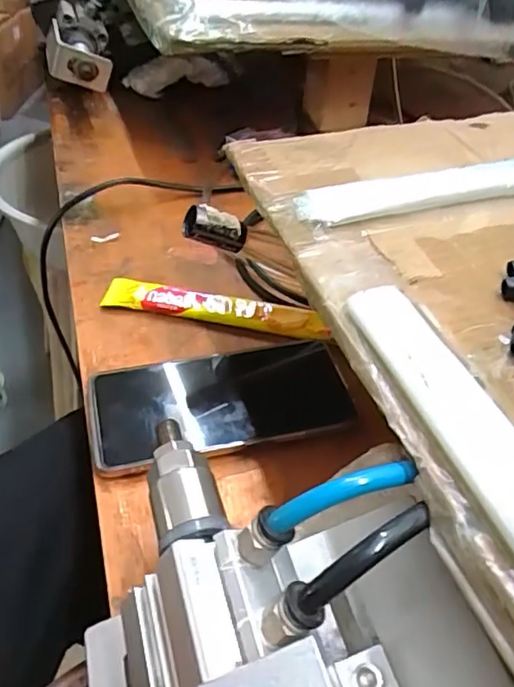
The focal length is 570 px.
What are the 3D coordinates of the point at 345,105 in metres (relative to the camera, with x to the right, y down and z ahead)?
(0.106, -0.287, 0.670)

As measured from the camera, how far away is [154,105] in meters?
0.73

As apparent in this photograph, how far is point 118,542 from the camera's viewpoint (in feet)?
1.00

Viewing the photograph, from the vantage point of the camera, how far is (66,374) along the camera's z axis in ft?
3.48

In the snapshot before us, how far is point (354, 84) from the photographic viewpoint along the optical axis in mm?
642

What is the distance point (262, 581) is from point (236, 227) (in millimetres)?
212

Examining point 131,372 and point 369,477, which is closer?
point 369,477

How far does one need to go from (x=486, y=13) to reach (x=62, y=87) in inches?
19.16

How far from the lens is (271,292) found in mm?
454

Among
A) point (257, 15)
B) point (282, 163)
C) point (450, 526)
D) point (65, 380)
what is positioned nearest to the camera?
point (450, 526)

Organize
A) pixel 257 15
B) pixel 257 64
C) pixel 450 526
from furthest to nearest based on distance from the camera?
pixel 257 64
pixel 257 15
pixel 450 526

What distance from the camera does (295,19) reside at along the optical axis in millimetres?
534

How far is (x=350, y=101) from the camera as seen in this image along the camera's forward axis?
0.67 m

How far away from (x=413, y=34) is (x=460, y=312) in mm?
438

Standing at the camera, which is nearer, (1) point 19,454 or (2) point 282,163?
(2) point 282,163

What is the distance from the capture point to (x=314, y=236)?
28.9 cm

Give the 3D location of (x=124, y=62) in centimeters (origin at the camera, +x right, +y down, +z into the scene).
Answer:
(-16.4, -34.8, 69.7)

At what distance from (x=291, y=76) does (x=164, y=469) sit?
0.62 m

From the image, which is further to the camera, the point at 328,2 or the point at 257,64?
the point at 257,64

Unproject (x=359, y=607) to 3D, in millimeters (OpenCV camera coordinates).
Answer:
(43, 108, 235)

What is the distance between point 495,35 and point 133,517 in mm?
590

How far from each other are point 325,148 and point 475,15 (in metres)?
0.33

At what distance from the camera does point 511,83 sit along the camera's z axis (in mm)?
907
